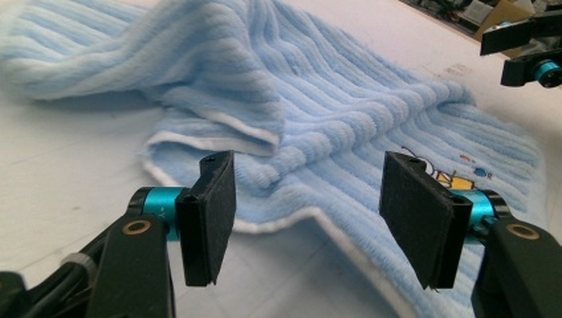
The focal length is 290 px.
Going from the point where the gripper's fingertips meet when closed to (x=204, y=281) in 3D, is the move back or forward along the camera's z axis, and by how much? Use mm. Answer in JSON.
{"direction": "back", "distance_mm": 40}

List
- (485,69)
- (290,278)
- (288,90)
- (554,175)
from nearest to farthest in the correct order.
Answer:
(290,278) < (288,90) < (554,175) < (485,69)

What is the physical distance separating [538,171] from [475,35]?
10.154 feet

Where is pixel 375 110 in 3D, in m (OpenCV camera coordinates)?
(0.070, -0.036, 0.212)

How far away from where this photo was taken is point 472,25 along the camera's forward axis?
2814 mm

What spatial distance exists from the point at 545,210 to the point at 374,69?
0.575ft

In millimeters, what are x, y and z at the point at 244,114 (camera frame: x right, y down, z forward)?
(-23, -28, 180)

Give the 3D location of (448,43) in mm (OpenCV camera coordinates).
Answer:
(251, -174, 428)

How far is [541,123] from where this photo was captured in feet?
1.034

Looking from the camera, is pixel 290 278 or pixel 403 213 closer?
pixel 403 213

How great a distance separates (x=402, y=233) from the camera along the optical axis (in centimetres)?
9.0

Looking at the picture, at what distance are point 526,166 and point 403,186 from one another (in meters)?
0.223

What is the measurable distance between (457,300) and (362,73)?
200 millimetres

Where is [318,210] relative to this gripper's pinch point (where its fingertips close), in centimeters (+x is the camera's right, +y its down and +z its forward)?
(1.0, 1.8, 3.3)

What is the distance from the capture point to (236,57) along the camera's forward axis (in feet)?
0.569

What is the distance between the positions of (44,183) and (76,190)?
0.049ft

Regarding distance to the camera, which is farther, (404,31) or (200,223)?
(404,31)

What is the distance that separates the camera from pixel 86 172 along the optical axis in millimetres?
147

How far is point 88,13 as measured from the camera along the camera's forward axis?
0.647 feet

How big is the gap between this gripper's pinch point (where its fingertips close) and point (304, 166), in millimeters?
66

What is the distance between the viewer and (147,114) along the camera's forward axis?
0.185m

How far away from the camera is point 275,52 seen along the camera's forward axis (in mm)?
241

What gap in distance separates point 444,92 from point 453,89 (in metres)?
0.016

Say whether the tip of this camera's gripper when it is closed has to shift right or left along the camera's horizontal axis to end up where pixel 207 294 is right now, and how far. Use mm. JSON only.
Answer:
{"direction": "left", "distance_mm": 41}

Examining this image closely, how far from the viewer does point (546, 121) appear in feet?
1.055

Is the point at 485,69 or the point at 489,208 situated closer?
the point at 489,208

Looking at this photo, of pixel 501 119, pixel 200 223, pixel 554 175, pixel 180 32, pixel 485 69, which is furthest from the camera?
pixel 485 69
